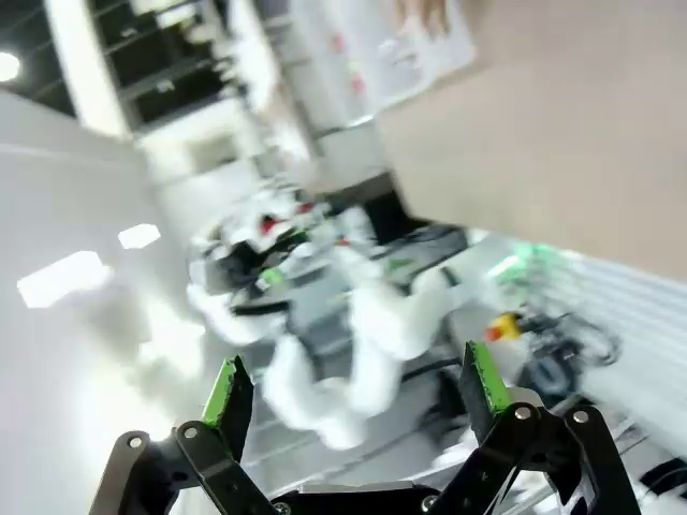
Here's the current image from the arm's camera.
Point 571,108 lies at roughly 38 cm from the camera.
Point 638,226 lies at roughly 36 cm from the camera.
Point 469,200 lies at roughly 71 cm from the camera.
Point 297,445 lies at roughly 387 cm from the camera.
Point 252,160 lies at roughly 481 cm from the camera.
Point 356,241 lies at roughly 205 cm from the camera.
